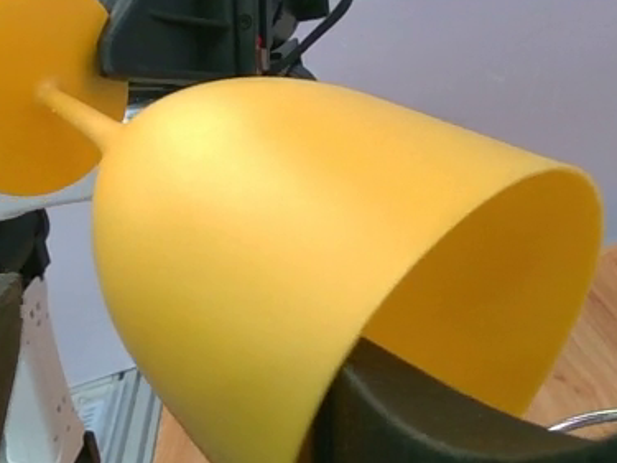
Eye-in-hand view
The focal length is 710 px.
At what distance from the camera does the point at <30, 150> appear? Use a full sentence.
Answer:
In this image, the depth of the point at <30, 150> is roughly 8.6 in.
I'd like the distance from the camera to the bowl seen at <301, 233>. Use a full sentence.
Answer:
By my estimate, the bowl seen at <301, 233> is 4.1 in from the camera.
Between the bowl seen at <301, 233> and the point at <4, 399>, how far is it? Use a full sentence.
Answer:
The straight-line distance between the point at <4, 399> and the bowl seen at <301, 233> is 2.7 in.
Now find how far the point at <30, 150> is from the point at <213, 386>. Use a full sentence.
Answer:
The point at <30, 150> lies at a distance from the point at <213, 386> of about 5.6 in.
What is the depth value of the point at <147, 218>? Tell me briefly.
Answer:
The point at <147, 218> is at a depth of 4.7 in.
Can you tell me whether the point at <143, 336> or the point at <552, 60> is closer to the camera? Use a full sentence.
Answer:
Between the point at <143, 336> and the point at <552, 60>, the one more in the foreground is the point at <143, 336>.
